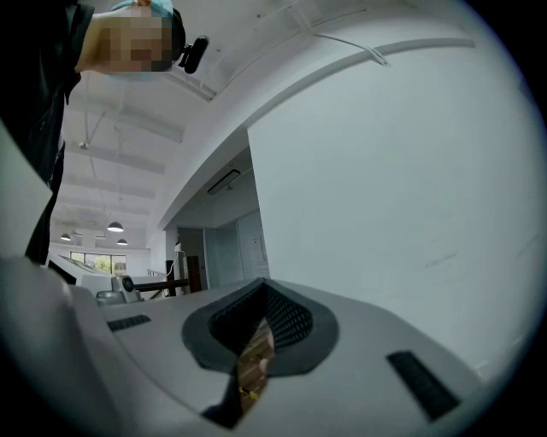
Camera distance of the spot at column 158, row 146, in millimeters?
2184 mm.
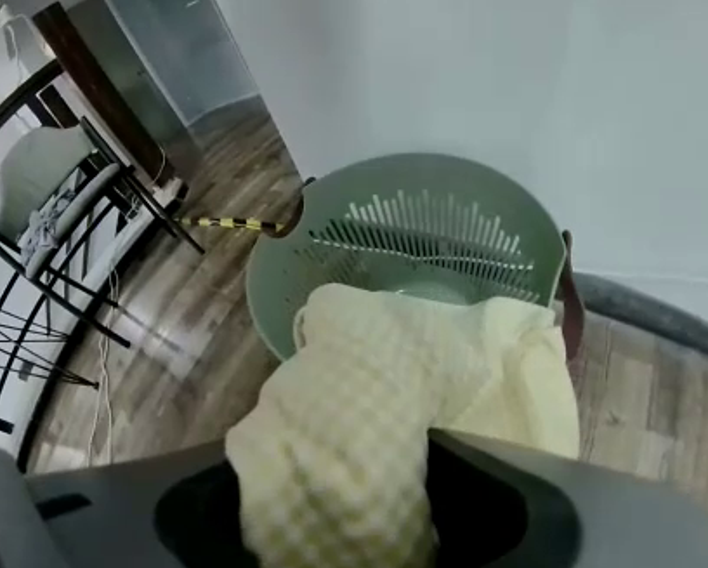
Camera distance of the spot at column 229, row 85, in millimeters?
2792 mm.
